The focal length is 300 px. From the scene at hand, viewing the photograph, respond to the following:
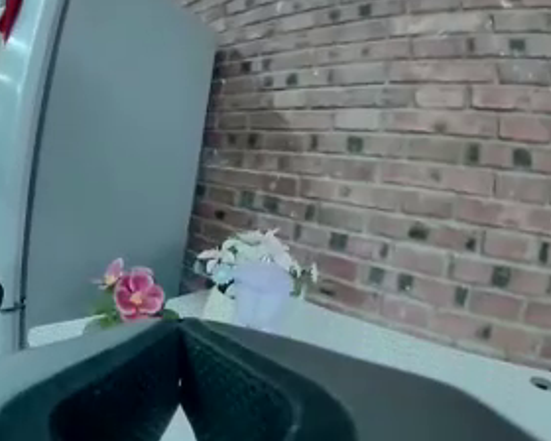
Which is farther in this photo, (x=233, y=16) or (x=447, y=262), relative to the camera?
(x=233, y=16)

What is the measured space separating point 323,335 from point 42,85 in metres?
0.758

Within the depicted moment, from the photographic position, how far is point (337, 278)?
2.516 ft

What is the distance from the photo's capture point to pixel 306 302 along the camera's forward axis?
0.804 metres

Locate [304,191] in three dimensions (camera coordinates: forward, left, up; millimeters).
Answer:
(802, -75, 73)

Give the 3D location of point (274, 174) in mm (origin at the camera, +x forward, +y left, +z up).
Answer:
(841, 0, 127)

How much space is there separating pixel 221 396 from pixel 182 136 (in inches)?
31.39

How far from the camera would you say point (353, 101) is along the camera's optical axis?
2.400 ft

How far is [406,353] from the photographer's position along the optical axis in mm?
603

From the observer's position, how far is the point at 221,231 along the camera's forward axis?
36.55 inches

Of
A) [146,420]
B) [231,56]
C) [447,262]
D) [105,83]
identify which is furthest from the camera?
[231,56]

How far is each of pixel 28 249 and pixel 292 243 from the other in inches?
25.01

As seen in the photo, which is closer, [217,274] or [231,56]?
[217,274]

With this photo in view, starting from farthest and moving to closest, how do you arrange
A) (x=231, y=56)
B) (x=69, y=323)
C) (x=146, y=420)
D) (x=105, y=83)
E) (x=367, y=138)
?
1. (x=231, y=56)
2. (x=367, y=138)
3. (x=105, y=83)
4. (x=69, y=323)
5. (x=146, y=420)

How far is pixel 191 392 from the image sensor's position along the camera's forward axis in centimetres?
10.4

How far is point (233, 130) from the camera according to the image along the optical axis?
2.961ft

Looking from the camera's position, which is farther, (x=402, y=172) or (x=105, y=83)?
(x=402, y=172)

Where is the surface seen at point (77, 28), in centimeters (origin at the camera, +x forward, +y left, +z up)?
(44.5, 39.1, 40.1)

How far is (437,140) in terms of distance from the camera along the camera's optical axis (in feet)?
2.136

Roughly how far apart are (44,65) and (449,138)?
86.1 centimetres

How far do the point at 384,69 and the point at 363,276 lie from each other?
0.492 m

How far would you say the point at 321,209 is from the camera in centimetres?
78.2

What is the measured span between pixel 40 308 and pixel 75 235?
0.593 feet
